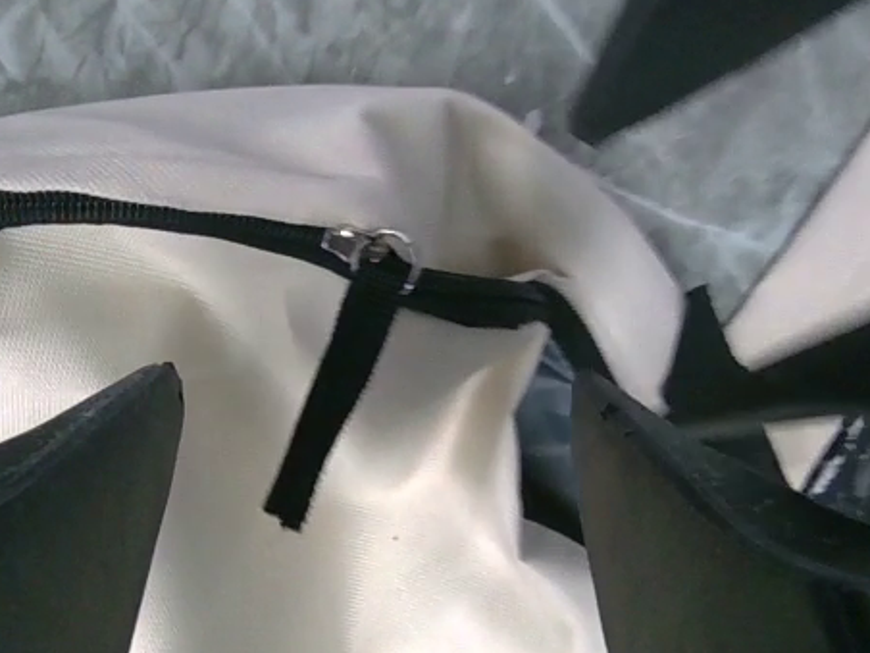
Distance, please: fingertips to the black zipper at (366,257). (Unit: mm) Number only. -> 25
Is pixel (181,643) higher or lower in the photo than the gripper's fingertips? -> lower
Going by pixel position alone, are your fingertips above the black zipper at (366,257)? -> no
